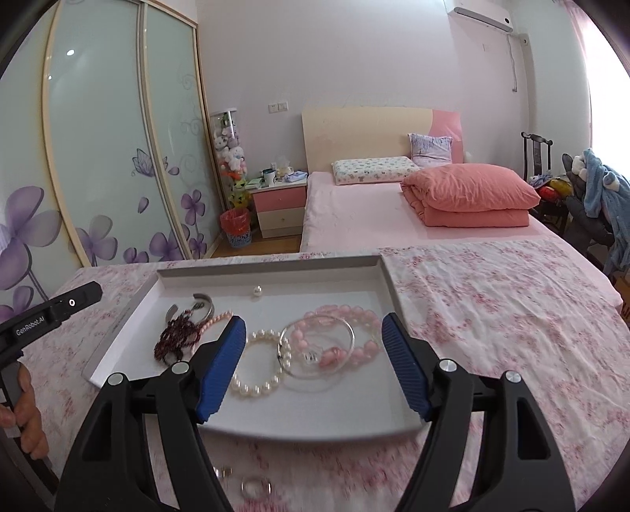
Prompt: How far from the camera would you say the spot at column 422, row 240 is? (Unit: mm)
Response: Roughly 950 millimeters

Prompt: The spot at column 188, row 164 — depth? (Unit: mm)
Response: Roughly 1621 millimeters

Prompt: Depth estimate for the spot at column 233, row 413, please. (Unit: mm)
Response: Roughly 161 millimeters

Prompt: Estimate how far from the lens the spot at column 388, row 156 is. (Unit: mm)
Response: Roughly 1933 millimeters

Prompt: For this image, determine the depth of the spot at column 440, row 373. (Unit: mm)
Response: Roughly 68 millimeters

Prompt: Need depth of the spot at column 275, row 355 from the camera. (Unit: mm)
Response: Roughly 213 millimeters

